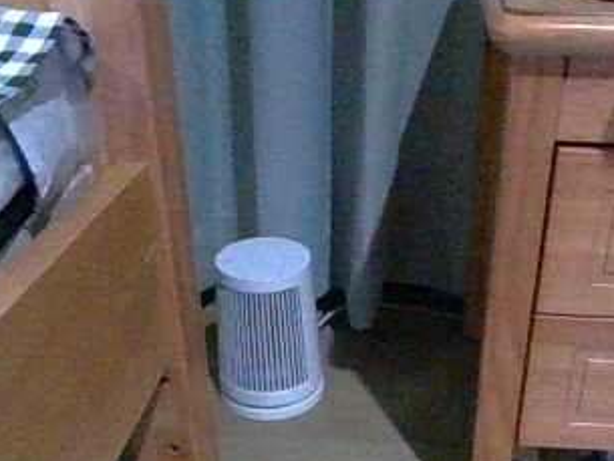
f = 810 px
Depth reading at the small white ribbed appliance at (x=266, y=329)? Give it in inches. Spell it out. thirty-seven inches
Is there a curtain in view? Yes, there is.
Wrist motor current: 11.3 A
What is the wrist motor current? The wrist motor current is 11.3 A.
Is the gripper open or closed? The gripper isn't visible in this photo, so I can't tell.
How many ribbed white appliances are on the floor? There is one.
Find the distance between pixel (x=252, y=214) and the small white ribbed appliance at (x=266, y=329). Give it in inches. Spell it out. eight inches
